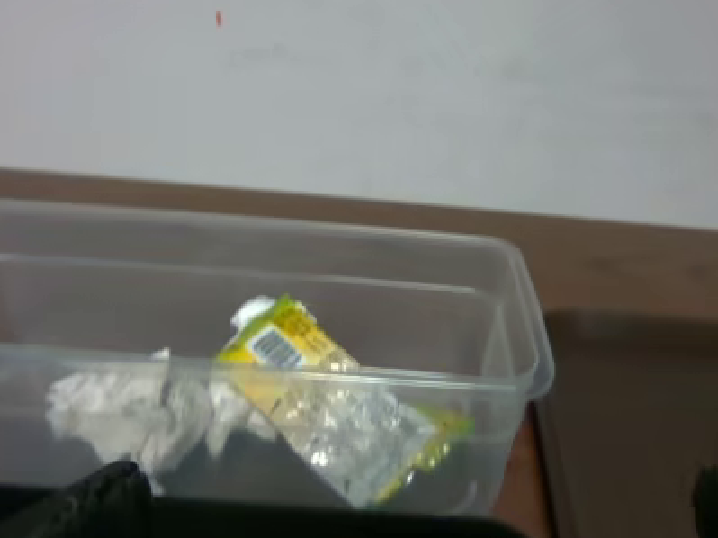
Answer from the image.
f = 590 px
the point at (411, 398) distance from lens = 23.2 centimeters
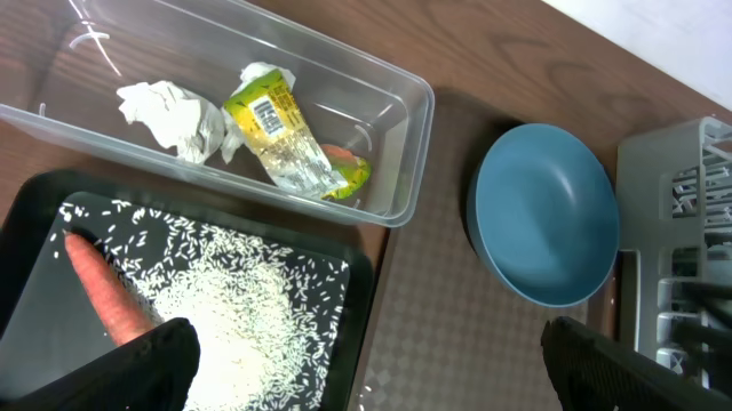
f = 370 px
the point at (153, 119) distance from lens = 30.8 centimeters
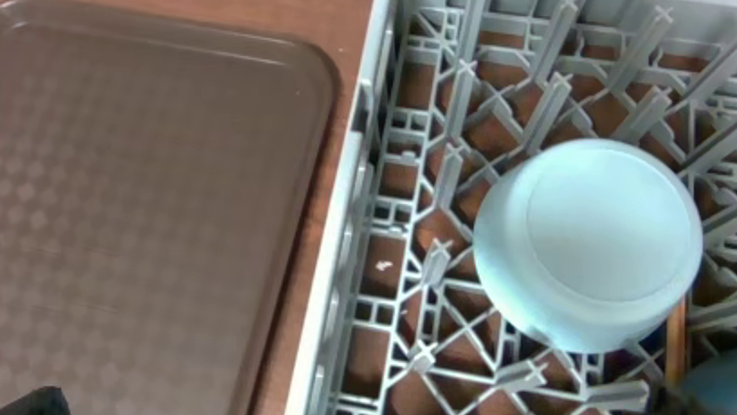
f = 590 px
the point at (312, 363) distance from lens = 27.1 centimeters
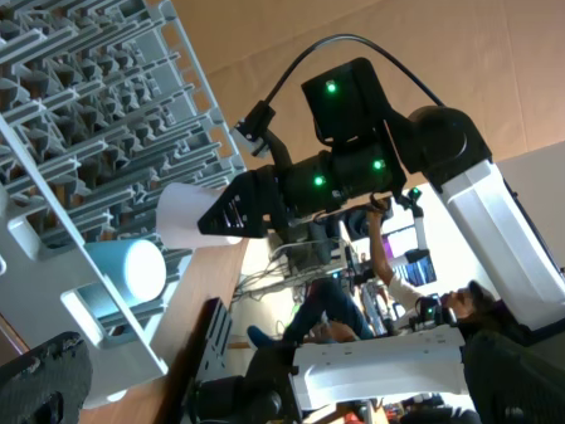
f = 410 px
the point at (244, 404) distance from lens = 49.8 centimeters
